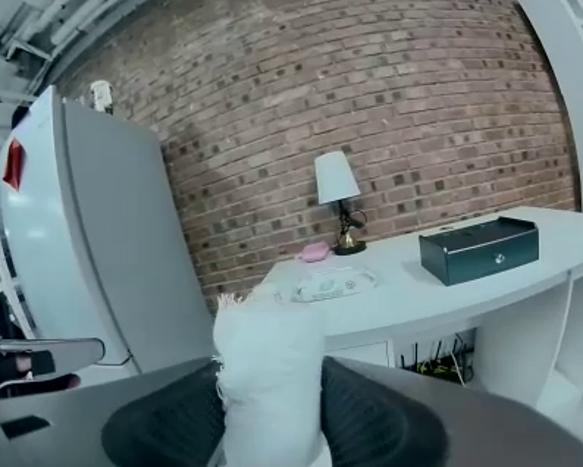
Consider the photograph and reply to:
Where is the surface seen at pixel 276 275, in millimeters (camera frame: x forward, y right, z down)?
(848, -56, 162)

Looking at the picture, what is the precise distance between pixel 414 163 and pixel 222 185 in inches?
35.19

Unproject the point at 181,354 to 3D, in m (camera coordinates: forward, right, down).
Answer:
(0.763, -0.441, 0.491)

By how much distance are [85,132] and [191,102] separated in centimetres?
58.9

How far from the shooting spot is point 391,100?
35.39 inches

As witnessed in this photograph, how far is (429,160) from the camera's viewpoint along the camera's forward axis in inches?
36.18

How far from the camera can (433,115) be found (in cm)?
88.7

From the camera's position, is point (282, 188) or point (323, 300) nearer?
point (323, 300)

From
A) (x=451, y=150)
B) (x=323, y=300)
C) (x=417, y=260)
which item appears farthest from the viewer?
(x=451, y=150)

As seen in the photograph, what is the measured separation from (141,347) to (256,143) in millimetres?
945

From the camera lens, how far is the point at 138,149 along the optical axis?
0.793 metres

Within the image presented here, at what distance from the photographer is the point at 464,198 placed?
3.027ft

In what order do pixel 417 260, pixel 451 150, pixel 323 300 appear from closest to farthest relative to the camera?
1. pixel 323 300
2. pixel 417 260
3. pixel 451 150

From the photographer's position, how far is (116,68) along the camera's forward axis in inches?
38.94

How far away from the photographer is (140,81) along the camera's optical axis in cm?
98.9

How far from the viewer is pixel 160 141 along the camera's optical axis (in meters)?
1.025

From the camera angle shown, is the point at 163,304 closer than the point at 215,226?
Yes

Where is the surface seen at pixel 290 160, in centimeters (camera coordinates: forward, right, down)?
(98.0, -0.4, -32.7)

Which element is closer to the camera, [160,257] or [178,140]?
[160,257]

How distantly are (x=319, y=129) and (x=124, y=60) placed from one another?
131.3 cm

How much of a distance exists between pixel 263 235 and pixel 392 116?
80.7 centimetres

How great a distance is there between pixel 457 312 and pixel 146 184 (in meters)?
1.076

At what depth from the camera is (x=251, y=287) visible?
1078mm
